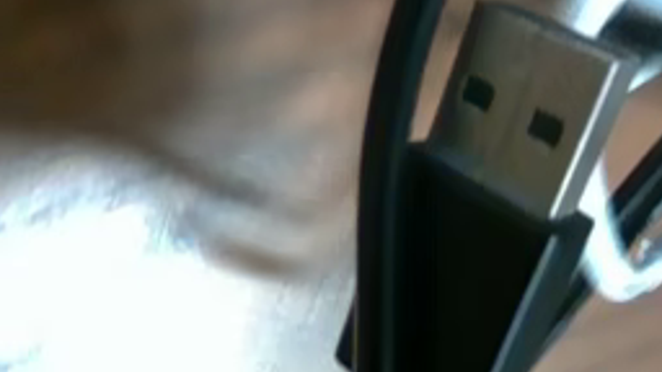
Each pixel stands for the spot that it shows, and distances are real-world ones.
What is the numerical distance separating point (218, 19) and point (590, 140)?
65 millimetres

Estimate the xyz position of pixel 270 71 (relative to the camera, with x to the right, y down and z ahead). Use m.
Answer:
(-0.010, -0.019, 0.137)

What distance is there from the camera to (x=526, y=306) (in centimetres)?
9.4

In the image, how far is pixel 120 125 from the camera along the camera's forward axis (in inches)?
5.16

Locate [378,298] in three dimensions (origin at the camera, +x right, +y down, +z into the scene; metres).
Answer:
(0.006, 0.013, 0.098)

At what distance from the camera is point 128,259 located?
0.138 m

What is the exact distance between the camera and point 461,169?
96 mm

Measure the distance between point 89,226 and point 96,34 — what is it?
0.030 metres

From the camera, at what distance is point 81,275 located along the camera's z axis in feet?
0.448

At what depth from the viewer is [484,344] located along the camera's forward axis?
3.79 inches

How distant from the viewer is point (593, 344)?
0.186 meters

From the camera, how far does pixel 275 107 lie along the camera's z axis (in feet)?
0.457

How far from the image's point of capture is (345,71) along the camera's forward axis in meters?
0.142

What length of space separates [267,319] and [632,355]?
0.092m

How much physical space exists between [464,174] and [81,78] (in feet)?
0.204

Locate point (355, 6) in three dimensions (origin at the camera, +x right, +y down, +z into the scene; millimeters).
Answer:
(4, -29, 138)
